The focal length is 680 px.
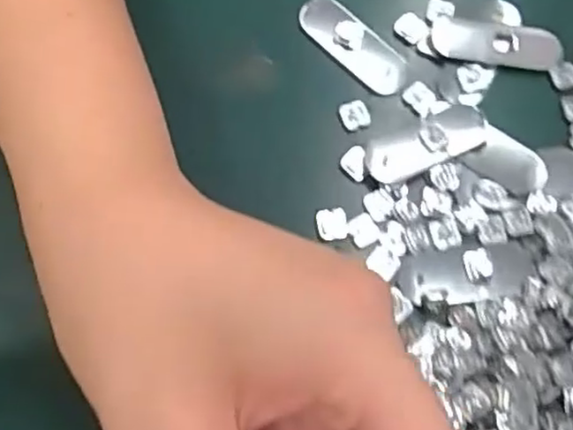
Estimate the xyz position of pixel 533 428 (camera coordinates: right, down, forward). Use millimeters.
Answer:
(79, 68, 223)

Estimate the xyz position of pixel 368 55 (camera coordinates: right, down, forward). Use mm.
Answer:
(32, -63, 264)

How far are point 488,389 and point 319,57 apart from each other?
0.14 meters

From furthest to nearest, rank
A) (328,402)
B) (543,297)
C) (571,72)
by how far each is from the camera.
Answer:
(571,72)
(543,297)
(328,402)

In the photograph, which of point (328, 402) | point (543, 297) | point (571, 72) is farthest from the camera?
point (571, 72)

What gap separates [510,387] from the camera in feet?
0.75

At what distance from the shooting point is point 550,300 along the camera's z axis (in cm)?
23.8

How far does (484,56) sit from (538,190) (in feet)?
0.18

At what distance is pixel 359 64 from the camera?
0.26 m

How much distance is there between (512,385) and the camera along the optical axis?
0.751 ft

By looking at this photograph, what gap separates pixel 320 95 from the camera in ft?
0.85

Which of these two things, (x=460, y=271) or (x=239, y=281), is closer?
(x=239, y=281)

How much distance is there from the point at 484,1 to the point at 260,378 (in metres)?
0.20

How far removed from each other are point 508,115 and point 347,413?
16.0 cm

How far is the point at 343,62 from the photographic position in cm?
26.3

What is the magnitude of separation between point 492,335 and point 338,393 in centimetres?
11.6

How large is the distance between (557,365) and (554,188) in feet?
0.20

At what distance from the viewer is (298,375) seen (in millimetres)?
138

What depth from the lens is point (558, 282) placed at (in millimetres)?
240

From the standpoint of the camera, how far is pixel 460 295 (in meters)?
0.24

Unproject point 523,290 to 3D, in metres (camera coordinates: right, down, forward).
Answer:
(0.083, 0.026, 0.240)

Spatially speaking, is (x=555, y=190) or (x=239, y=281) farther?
(x=555, y=190)

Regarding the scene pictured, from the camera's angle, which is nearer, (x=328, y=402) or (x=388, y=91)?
(x=328, y=402)
